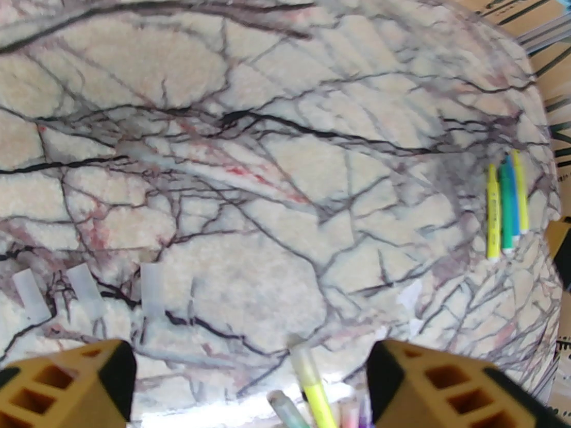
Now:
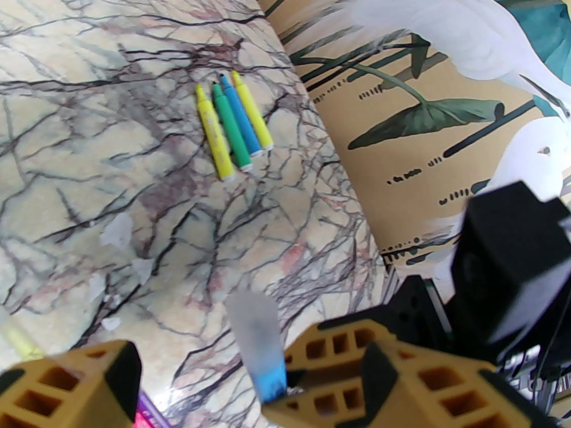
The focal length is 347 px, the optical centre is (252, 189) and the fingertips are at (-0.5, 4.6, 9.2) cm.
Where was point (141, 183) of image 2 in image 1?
[437, 255]
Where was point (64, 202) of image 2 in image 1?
[380, 263]
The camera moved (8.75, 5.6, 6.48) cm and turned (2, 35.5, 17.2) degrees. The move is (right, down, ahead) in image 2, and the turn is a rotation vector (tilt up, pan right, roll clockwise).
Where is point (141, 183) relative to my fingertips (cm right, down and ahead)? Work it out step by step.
In image 1: (437, 255)
Lens distortion: too large to triangulate
Estimated depth ≈ 29.6 cm
Right of the camera ≈ -9.8 cm
Down from the camera ≈ -0.6 cm
Offset = (right, down, depth) − fingertips = (-9.8, -0.6, 29.6) − (-0.5, 4.6, 9.2) = (-9.3, -5.2, 20.4) cm
If I closed now, would that point be between the fingertips? no
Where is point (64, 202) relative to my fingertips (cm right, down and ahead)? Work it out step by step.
In image 1: (380, 263)
Lens distortion: too large to triangulate
Estimated depth ≈ 23.1 cm
Right of the camera ≈ -14.1 cm
Down from the camera ≈ 1.0 cm
Offset = (right, down, depth) − fingertips = (-14.1, 1.0, 23.1) − (-0.5, 4.6, 9.2) = (-13.6, -3.6, 13.9) cm
If I closed now, would that point be between the fingertips? no
